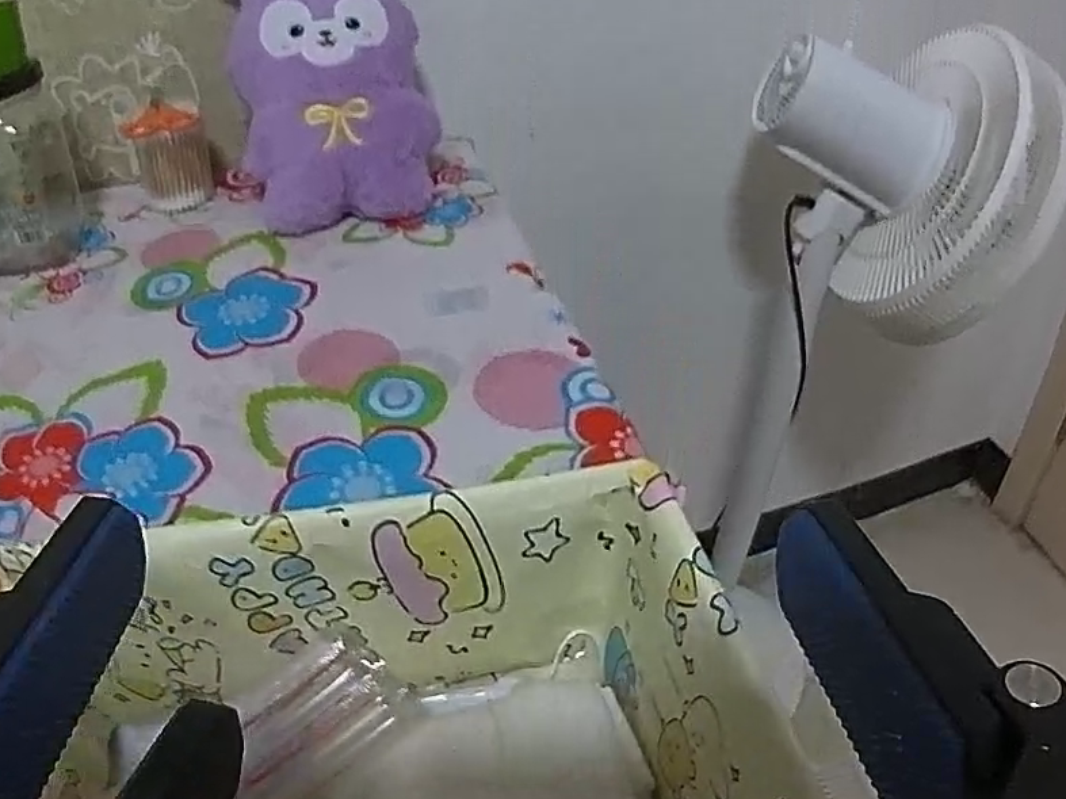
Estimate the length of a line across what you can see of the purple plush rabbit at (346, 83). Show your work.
True span: about 12.0 cm
Endpoints: (245, 99), (415, 73)
Apparent span = sqrt((415 - 245)^2 + (99 - 73)^2) = 172 px
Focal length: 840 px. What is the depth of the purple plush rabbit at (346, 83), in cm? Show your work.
Distance from the camera = focal length * true span / apparent span = 840 * 12.0 / 172 = 58.6 cm
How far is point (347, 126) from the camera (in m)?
0.54
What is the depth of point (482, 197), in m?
0.59
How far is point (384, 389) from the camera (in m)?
0.41
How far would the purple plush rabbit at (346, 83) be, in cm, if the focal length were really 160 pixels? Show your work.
Distance from the camera = focal length * true span / apparent span = 160 * 12.0 / 172 = 11.2 cm
